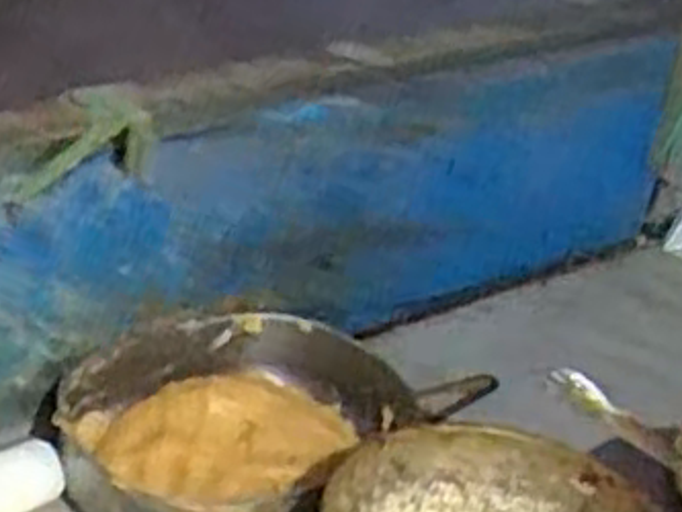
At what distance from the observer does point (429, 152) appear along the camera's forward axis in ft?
2.342

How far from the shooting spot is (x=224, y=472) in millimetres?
581

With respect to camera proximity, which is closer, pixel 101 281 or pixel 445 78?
pixel 101 281

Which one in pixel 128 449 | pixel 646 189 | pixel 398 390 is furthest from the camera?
pixel 646 189

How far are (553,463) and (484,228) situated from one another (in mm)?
231

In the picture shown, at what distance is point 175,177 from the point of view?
0.609 m

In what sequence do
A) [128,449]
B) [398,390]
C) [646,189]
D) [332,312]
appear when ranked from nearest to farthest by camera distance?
1. [128,449]
2. [398,390]
3. [332,312]
4. [646,189]

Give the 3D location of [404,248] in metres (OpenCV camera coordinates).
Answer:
(0.038, -0.004, 0.744)

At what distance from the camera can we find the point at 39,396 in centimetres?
60.2

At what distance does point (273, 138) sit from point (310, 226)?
7.3 centimetres

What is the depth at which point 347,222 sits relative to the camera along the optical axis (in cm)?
70.6

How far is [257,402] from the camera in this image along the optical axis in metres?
0.610

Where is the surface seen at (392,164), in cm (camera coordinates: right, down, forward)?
(2.9, -5.1, 70.4)

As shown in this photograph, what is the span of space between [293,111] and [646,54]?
11.54 inches

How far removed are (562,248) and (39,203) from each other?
416 mm

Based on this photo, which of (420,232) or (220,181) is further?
(420,232)

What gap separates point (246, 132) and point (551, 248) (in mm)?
298

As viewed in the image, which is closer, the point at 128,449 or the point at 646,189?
the point at 128,449

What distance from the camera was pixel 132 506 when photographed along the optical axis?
53.2 cm

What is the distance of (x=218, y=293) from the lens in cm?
66.1

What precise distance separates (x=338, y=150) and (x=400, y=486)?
0.196m

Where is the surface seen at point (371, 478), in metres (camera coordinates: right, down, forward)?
(0.014, 0.099, 0.553)

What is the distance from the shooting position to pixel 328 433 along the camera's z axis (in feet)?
2.002
